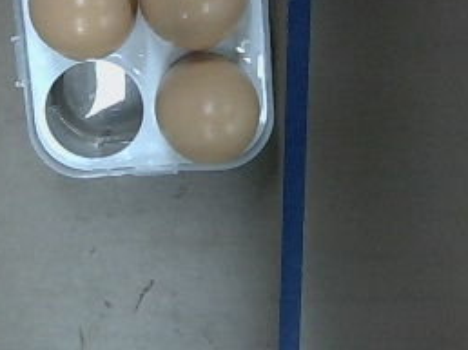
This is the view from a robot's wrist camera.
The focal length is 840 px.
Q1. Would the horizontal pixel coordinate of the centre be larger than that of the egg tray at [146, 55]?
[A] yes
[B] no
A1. A

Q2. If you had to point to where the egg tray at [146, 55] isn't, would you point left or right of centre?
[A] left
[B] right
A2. B

